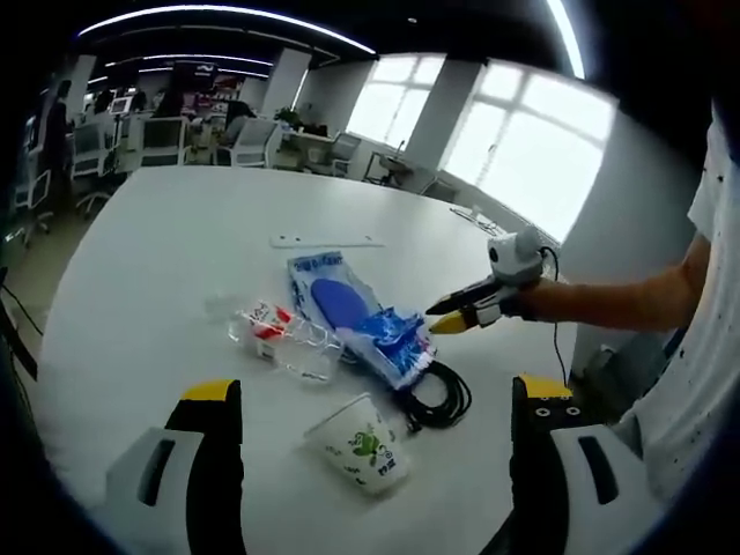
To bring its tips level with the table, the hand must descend 14.3 centimetres.
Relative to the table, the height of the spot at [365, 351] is 5.4 centimetres.
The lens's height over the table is 24.6 centimetres.
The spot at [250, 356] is 0.0 centimetres above the table.
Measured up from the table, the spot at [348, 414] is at 6.3 centimetres.
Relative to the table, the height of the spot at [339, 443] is 5.2 centimetres.
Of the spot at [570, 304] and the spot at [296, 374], the spot at [296, 374] is lower.
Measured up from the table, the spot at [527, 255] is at 19.6 centimetres.
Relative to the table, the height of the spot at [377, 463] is 5.3 centimetres.
